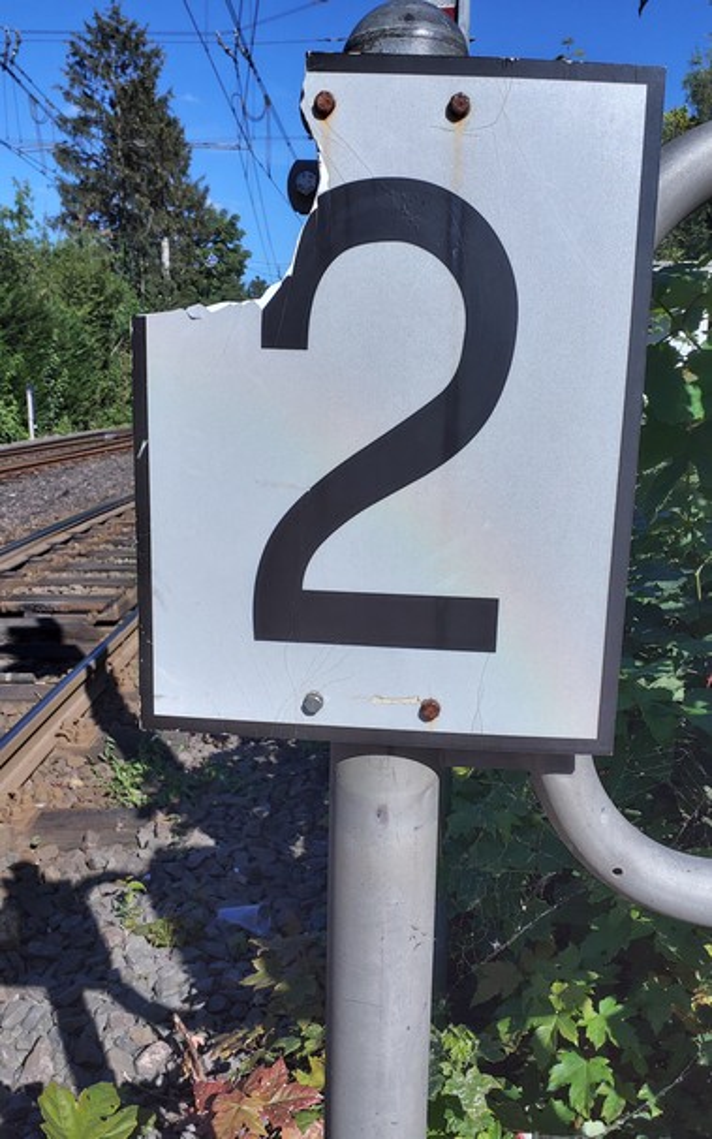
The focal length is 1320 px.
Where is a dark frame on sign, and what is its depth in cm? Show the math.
Position in the image: (624, 459)
Edges: (342, 741), (590, 64)
Size in pixels = √((590 - 342)² + (741 - 64)²) = 721 px
Real size ≈ 40.6 cm
Distance = focal length · real size / size in pixels = 1320 · 40.6 / 721 = 74.3 cm
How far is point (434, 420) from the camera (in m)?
0.764
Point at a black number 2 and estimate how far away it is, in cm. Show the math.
Position in the image: (404, 438)
Edges: (356, 641), (423, 183)
Size in pixels = √((423 - 356)² + (641 - 183)²) = 463 px
Real size ≈ 26.8 cm
Distance = focal length · real size / size in pixels = 1320 · 26.8 / 463 = 76.4 cm
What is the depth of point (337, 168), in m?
0.742
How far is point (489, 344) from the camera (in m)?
0.754
